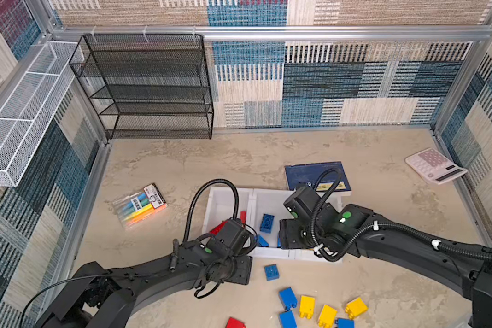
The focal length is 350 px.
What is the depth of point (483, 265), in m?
0.462
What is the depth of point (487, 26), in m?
0.947
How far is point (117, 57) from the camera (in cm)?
103.2
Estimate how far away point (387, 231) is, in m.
0.553
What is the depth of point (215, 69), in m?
1.083
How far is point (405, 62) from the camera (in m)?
1.073
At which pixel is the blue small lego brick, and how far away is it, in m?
(272, 271), 0.890 m
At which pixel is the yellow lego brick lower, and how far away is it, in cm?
(327, 316), 81.6 cm
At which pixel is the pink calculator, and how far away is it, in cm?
(439, 169), 108.8 cm
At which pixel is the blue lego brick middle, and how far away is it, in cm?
(287, 295), 84.4 cm
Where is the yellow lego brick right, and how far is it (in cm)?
(356, 308), 82.7 cm
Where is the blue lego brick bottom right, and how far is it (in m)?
(347, 327), 0.817 m
